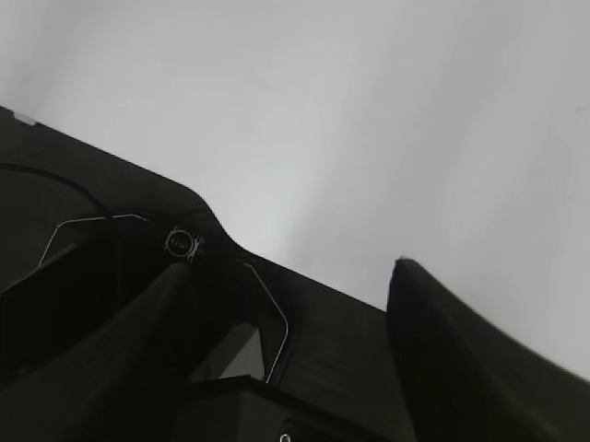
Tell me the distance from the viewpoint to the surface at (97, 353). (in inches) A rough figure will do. 3
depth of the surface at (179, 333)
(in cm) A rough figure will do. 10
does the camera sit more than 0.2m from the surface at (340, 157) Yes.
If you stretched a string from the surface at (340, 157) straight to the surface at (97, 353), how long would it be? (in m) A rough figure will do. 0.25
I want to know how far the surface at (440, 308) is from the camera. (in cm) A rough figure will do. 9
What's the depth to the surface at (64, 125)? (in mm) 339
